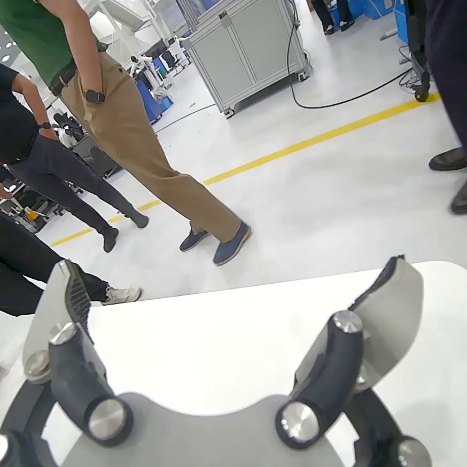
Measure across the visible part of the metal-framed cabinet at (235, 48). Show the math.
Actual size ≈ 94.9 cm
Opposite edges: (196, 68), (296, 18)
Size in the image = √((296 − 196)² + (68 − 18)²) = 112 px
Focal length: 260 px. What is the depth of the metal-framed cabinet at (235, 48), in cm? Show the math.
Depth = focal length × actual size ÷ size in the image = 260 × 94.9 ÷ 112 = 220.3 cm
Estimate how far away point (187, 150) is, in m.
2.665
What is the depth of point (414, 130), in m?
1.217
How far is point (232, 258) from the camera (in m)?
1.323
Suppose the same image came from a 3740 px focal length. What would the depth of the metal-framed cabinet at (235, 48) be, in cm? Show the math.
Depth = focal length × actual size ÷ size in the image = 3740 × 94.9 ÷ 112 = 3169.0 cm
